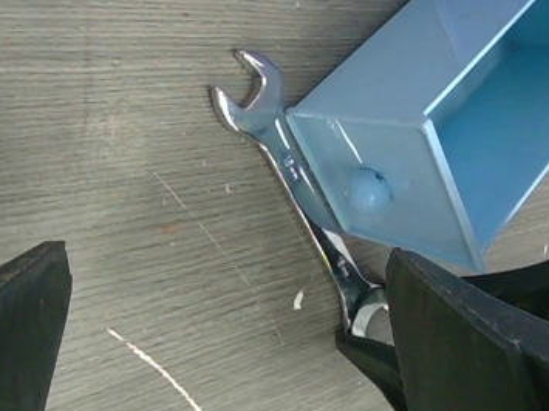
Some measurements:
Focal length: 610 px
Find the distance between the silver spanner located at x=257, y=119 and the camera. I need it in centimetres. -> about 25.8 centimetres
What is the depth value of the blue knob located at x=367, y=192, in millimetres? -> about 247 millimetres
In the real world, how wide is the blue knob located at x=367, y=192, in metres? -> about 0.018 metres
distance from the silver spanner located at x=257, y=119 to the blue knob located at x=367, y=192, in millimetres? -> about 55 millimetres
